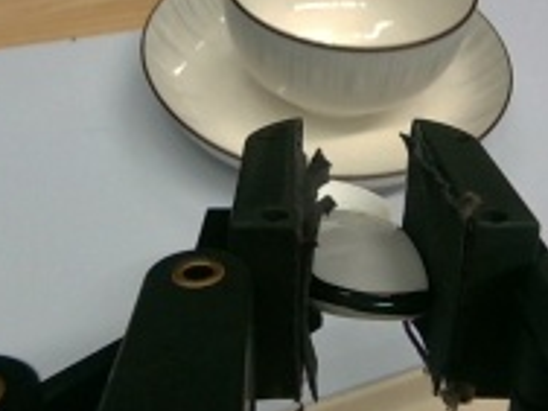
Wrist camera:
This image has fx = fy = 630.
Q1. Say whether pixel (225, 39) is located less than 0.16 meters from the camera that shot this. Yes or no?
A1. no

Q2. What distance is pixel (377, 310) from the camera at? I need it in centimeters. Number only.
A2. 9.1

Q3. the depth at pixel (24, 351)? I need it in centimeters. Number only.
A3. 23.6

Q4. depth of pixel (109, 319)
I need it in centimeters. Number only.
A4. 24.5

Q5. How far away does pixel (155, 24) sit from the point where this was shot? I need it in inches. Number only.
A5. 12.3

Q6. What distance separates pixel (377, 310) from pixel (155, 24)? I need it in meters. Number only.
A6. 0.256

